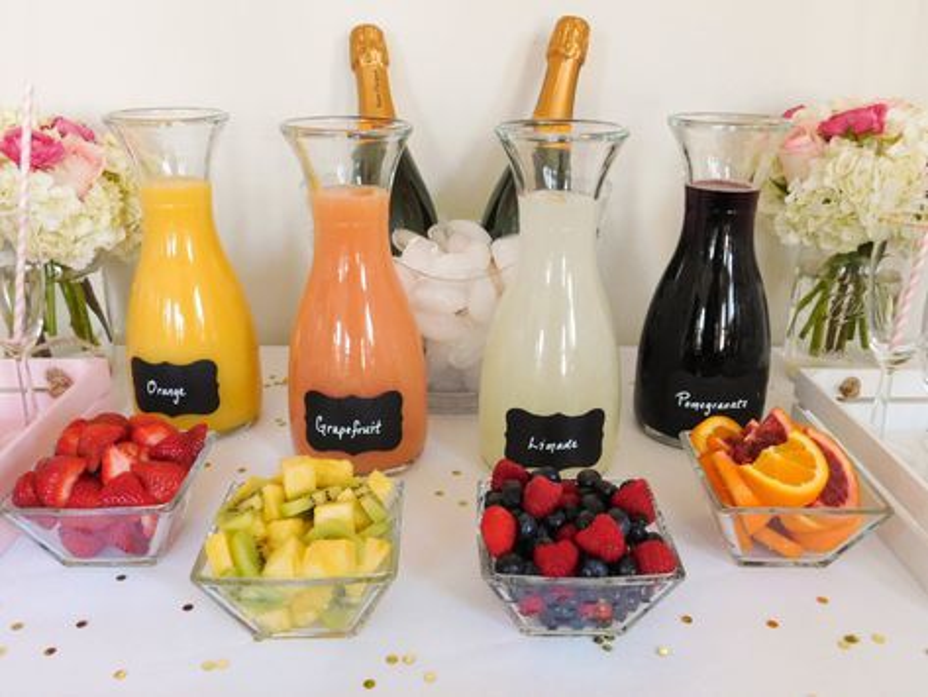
<question>Check which of the spot at pixel (399, 22) and the bowl of orange slices near (783, 489) is farther from the camera.</question>
<answer>The spot at pixel (399, 22).</answer>
<question>please estimate depth for the square glass bowl near (303, 593)
Roughly is fine.</question>
<answer>0.85 meters.</answer>
<question>Depth order question: does the champagne bottle near (381, 107) come after the bowl of mixed berries near (573, 550) going away from the camera? Reply YES or NO.</question>
<answer>YES.</answer>
<question>How far from the camera would you say the bowl of pineapple chunks near (303, 548) is? Roughly is fine.</question>
<answer>0.86 meters.</answer>
<question>Camera-to-spot at pixel (567, 529) range? Roughly is fine.</question>
<answer>0.87 meters.</answer>
